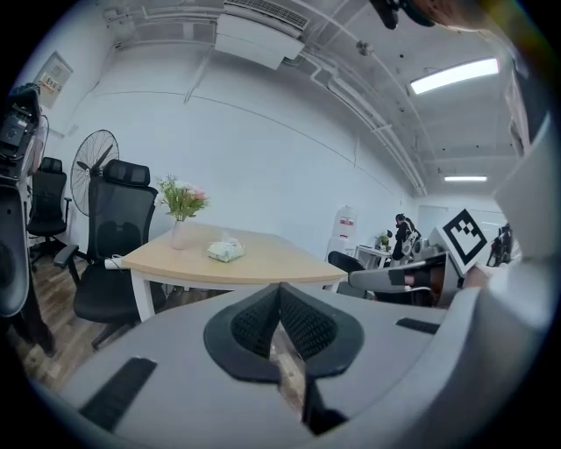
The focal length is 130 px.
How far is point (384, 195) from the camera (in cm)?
267.4
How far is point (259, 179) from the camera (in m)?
1.465
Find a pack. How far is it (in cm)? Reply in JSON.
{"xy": [225, 252], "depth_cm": 51.6}
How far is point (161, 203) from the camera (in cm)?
43.2
